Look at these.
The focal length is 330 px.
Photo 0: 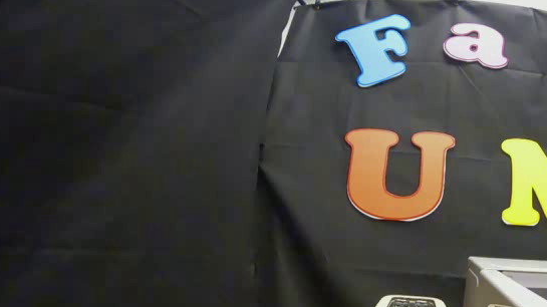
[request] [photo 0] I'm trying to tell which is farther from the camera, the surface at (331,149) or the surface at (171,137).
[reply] The surface at (331,149).
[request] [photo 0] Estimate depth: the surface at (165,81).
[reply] The camera is 768 millimetres from the surface at (165,81).
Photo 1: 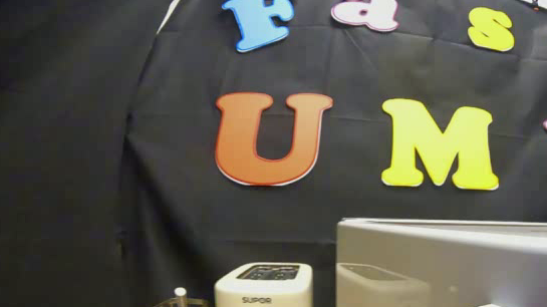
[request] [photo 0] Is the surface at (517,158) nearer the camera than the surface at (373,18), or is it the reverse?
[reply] Closer: the surface at (517,158)
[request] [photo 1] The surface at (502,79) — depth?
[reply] Depth: 841 millimetres.
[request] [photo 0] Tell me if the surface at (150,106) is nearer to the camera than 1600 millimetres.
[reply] Yep
